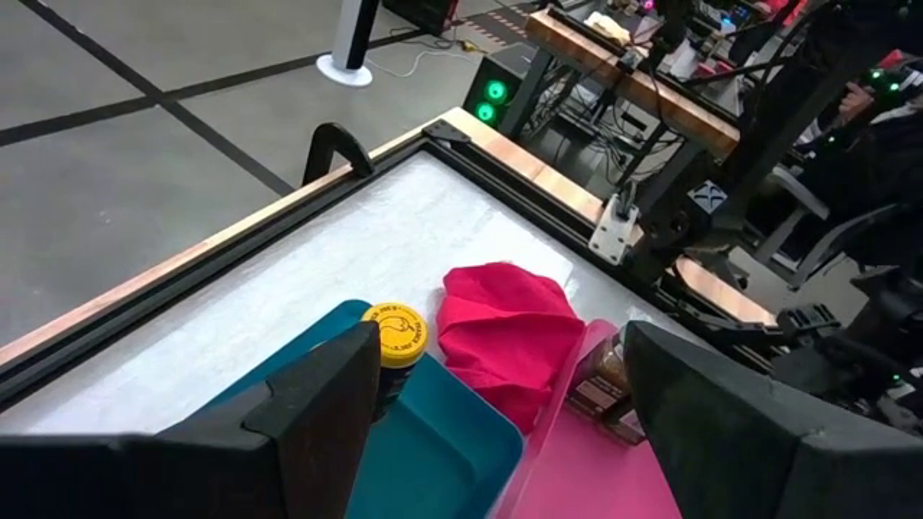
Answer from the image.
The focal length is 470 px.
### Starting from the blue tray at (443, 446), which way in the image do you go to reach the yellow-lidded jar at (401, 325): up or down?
up

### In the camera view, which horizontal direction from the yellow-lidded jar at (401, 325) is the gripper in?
right

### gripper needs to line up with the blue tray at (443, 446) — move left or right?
left

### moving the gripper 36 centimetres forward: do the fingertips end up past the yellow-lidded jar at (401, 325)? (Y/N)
Y

